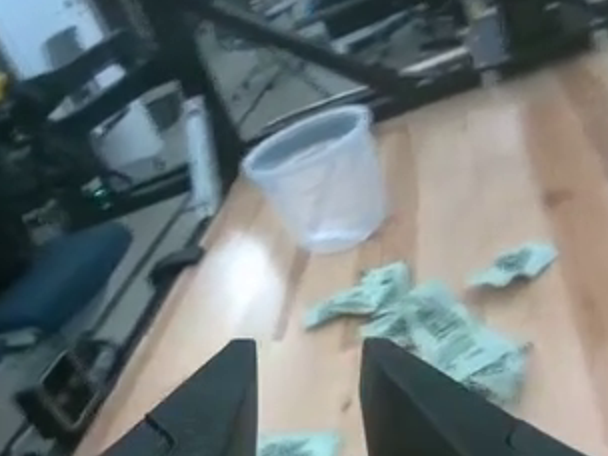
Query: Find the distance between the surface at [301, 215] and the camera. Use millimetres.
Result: 496 mm
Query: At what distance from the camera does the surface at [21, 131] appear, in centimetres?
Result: 83.9 cm
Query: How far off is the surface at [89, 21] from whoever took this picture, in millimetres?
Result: 3142 mm
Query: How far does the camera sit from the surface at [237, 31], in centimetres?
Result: 74.9 cm
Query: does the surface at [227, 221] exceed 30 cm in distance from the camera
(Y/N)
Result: Y
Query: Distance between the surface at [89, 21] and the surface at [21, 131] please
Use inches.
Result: 100.8 in
